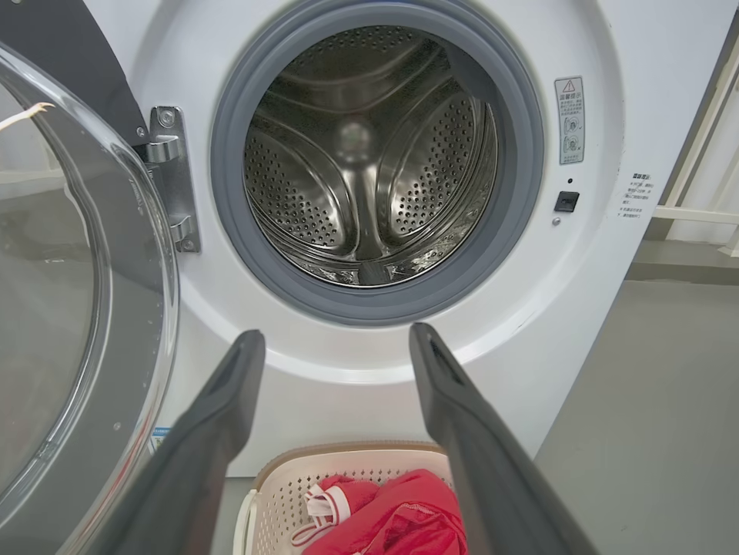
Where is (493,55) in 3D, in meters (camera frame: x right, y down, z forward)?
(0.099, -0.178, 0.301)

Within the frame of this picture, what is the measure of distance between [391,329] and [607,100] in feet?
0.993

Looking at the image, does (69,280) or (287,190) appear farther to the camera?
(287,190)

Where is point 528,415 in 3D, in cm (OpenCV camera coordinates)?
(20.9, 18.3, 51.4)

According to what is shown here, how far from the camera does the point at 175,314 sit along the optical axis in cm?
21.3

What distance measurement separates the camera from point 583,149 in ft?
1.163

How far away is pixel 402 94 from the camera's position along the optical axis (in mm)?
553

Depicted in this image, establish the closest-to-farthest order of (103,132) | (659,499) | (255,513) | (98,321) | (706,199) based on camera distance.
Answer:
(103,132), (98,321), (255,513), (659,499), (706,199)

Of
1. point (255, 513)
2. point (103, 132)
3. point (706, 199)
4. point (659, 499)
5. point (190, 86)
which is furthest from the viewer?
point (706, 199)

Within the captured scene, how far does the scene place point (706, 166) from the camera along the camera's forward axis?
1.260 m

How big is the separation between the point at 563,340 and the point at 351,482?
0.302 m

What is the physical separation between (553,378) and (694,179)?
1227 mm

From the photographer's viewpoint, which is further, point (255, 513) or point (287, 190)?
point (287, 190)

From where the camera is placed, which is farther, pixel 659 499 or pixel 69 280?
pixel 659 499

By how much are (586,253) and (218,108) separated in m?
0.376

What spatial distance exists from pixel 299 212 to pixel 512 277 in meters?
0.388

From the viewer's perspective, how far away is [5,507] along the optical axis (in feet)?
0.623

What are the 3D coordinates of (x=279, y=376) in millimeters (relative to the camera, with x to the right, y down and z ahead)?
(-104, 114, 429)

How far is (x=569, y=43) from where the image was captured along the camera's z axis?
306 mm

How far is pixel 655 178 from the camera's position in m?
0.361

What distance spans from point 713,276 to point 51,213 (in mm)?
1711

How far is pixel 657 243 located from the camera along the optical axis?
1.357m

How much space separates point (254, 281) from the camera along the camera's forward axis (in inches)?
15.05
